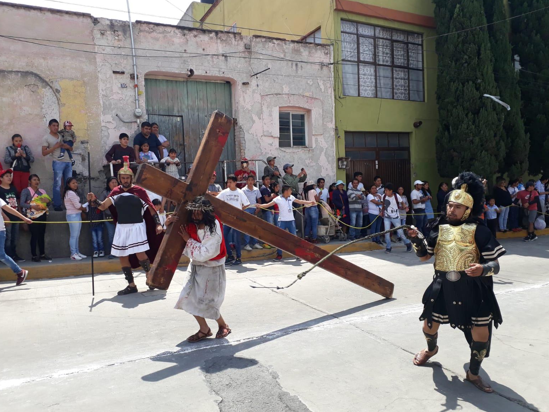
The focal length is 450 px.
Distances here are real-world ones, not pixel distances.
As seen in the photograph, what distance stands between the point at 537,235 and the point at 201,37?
1265cm

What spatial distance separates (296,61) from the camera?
13626 millimetres

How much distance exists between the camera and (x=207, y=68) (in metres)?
12.5

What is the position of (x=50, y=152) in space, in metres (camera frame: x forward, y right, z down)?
(10.08, -5.06, -1.22)

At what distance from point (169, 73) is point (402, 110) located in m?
8.13

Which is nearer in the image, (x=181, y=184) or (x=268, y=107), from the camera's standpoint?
(x=181, y=184)

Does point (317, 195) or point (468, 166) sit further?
point (468, 166)

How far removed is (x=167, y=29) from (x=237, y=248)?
20.8 ft

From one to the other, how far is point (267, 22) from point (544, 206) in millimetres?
12382

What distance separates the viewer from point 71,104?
10.9 m

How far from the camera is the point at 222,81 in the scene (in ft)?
43.0

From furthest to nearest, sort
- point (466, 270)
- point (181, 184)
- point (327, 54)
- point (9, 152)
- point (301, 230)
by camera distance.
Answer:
point (327, 54)
point (301, 230)
point (9, 152)
point (181, 184)
point (466, 270)

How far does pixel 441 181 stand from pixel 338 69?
18.8ft

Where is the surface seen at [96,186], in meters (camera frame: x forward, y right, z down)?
(11.10, -4.43, -0.48)

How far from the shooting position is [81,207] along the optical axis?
31.1 feet

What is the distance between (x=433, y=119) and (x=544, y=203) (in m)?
4.85

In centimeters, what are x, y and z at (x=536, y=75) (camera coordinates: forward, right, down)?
(1675, 976, -484)

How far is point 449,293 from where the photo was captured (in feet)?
12.5

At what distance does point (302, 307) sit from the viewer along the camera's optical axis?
20.2ft

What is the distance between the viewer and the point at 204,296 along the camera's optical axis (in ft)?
15.5

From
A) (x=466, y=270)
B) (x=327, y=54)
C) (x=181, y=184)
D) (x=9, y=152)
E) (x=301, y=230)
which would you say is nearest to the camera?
(x=466, y=270)

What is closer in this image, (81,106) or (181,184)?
(181,184)

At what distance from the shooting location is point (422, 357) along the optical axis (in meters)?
4.14
